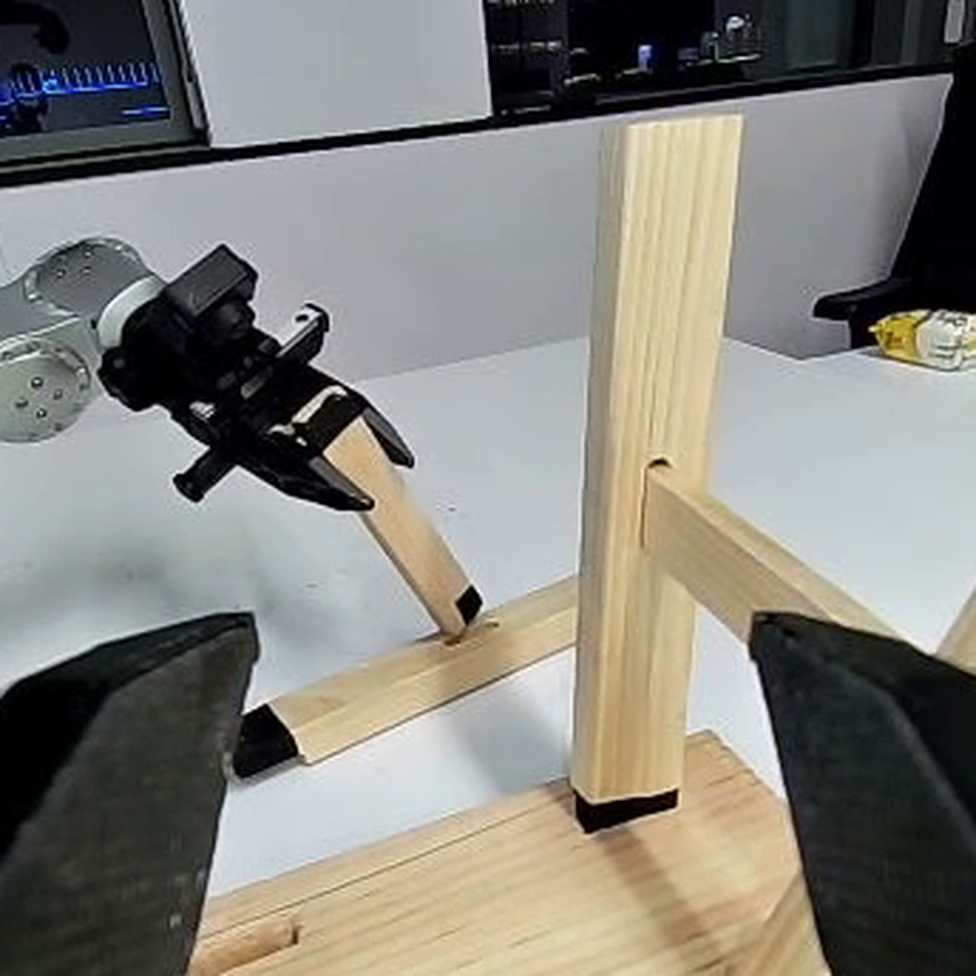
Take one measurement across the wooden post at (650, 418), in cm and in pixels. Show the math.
True size: about 21.5 cm
Endpoints: (620, 821), (673, 122)
Size in the image = sqrt((673 - 620)^2 + (821 - 122)^2) = 701 px
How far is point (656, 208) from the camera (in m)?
0.236
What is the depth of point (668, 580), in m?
0.274
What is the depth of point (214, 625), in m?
0.096
